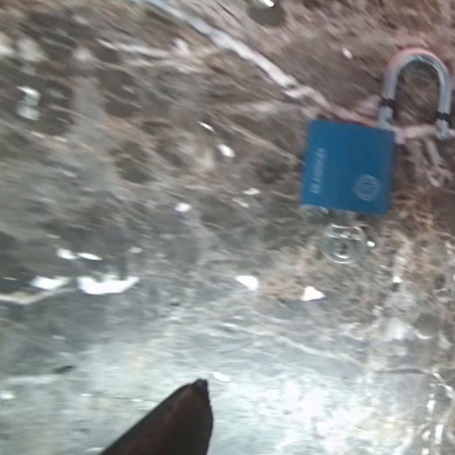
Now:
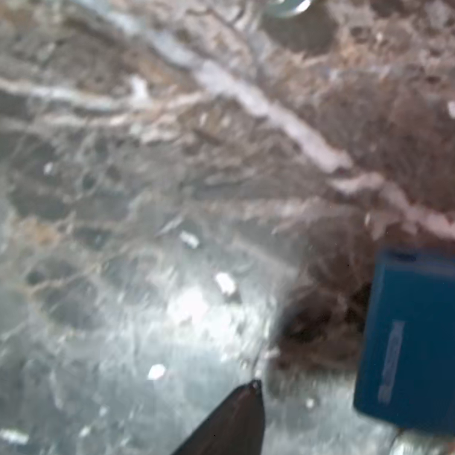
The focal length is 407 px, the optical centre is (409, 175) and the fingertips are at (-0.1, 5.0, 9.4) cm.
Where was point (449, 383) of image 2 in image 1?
[349, 181]
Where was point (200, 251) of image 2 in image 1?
[212, 133]
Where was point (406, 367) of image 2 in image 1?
[326, 173]
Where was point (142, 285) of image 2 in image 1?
[178, 154]
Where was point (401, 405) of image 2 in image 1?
[325, 195]
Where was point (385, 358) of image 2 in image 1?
[315, 168]
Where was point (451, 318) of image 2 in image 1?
[348, 145]
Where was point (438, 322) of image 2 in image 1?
[341, 147]
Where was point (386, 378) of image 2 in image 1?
[316, 180]
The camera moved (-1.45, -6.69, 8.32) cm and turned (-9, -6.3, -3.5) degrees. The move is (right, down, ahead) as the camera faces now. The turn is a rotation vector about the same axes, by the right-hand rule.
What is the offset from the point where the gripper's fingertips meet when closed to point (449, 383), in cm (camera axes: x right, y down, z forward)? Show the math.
Same point in image 1: (349, 181)
Lens distortion: small
With the camera's turn undone = (349, 181) rotated by (9, 6.3, 3.5) degrees = (396, 115)
Shift in y = 115 − 383 = -268 px
Pixels from centre = 115 − 175 = -60 px
Depth = (focal length × move down − pixels from centre × move ahead) / shift = (407 × (-6.69) − (-60) × 8.32) / (-268) = (-2722.83 − (-499.2)) / (-268) = -2223.63 / (-268) = 8.3 cm
Right of the camera ≈ 0.8 cm
Down from the camera ≈ 4.0 cm
Offset = (right, down, depth) − fingertips = (0.8, 4.0, 8.3) − (-0.1, 5.0, 9.4) = (0.9, -1.0, -1.1) cm
Between the fingers? maybe
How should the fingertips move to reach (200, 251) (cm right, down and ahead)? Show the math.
Same point in image 1: (212, 133)
Lens distortion: small
With the camera's turn undone = (212, 133) rotated by (9, 6.3, 3.5) degrees = (264, 60)
Shift in y = 60 − 251 = -191 px
Pixels from centre = 60 − 175 = -115 px
Depth = (focal length × move down − pixels from centre × move ahead) / shift = (407 × (-6.69) − (-115) × 8.32) / (-191) = (-2722.83 − (-956.8)) / (-191) = -1766.03 / (-191) = 9.2 cm
Right of the camera = (x − centre x) × depth / focal length = (200 − 409) × 9.2 / 407 = -4.7 cm
Down from the camera = (y − centre y) × depth / focal length = (251 − 175) × 9.2 / 407 = 1.7 cm
Offset = (right, down, depth) − fingertips = (-4.7, 1.7, 9.2) − (-0.1, 5.0, 9.4) = (-4.6, -3.3, -0.2) cm
Between the fingers? no
